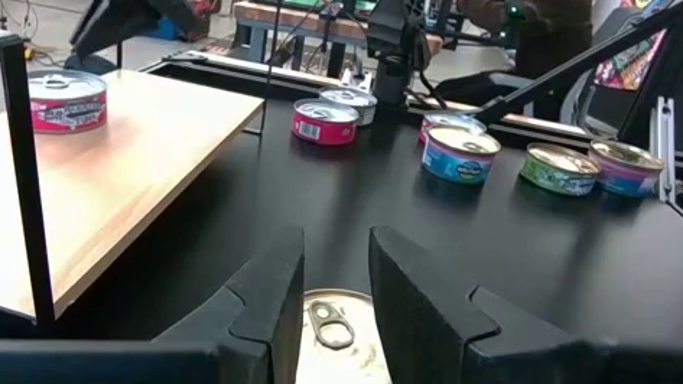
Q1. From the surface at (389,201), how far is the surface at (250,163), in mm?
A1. 155 millimetres

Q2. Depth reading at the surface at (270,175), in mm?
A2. 493 millimetres

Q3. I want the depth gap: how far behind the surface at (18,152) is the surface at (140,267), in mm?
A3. 153 millimetres

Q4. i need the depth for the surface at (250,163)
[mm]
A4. 510 millimetres

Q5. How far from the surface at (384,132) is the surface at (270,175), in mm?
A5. 245 millimetres

